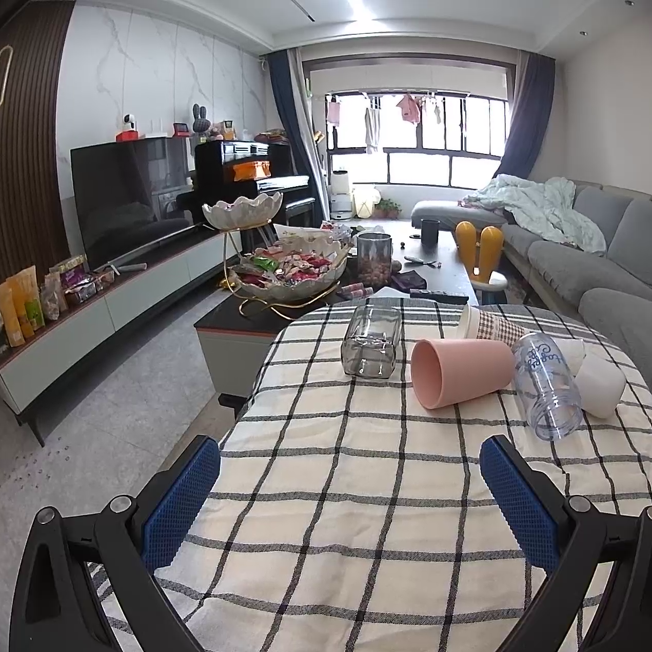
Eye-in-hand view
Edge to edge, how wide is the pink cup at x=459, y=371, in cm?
6.6cm
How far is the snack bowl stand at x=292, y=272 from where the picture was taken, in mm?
723mm
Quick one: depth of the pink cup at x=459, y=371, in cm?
30.0cm
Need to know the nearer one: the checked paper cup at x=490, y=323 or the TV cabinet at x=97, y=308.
the checked paper cup
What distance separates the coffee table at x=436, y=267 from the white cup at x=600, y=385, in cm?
83.1cm
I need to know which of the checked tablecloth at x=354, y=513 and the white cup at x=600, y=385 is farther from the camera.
the white cup
